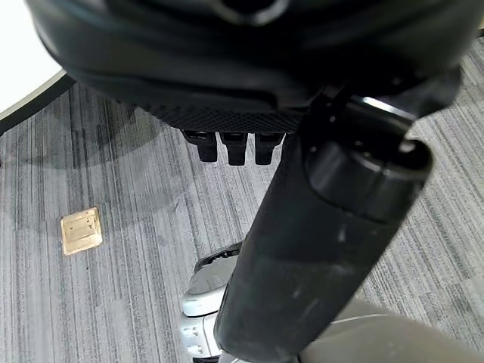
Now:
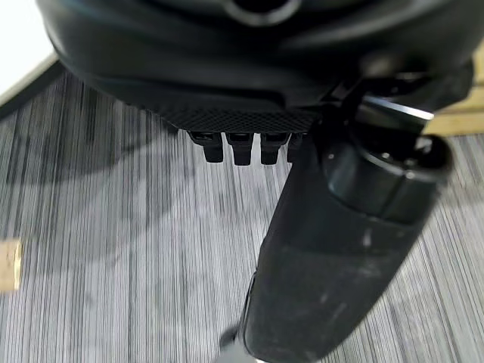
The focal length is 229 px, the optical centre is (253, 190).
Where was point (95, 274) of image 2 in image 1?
[161, 220]
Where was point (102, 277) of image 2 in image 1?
[167, 222]
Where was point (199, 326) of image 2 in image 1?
hidden
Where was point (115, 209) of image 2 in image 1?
[165, 169]
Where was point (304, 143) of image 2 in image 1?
on the gripper
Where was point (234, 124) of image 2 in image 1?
on the gripper
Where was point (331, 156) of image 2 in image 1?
on the gripper
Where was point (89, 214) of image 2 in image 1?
[146, 176]
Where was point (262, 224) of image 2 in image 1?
hidden
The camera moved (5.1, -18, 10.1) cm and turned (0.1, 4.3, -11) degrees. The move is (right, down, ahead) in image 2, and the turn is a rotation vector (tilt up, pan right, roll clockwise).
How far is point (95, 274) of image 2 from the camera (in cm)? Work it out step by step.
In image 1: (161, 220)
Lens distortion: small
With the camera's turn undone = (161, 220) rotated by (-0.1, -4.3, 11) degrees = (136, 201)
Disparity in y = 201 - 274 = -73 px
Pixels from centre = 201 - 190 = 11 px
Depth = (focal length × move down - pixels from centre × move ahead) / disparity = (229 × (-18) - 11 × 10.1) / (-73) = (-4122 - 111.1) / (-73) = -4233.1 / (-73) = 58.0 cm
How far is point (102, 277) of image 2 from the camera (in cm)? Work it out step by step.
In image 1: (167, 222)
Lens distortion: small
With the camera's turn undone = (167, 222) rotated by (-0.1, -4.3, 11) degrees = (142, 204)
Disparity in y = 204 - 277 = -73 px
Pixels from centre = 204 - 190 = 14 px
Depth = (focal length × move down - pixels from centre × move ahead) / disparity = (229 × (-18) - 14 × 10.1) / (-73) = (-4122 - 141.4) / (-73) = -4263.4 / (-73) = 58.4 cm
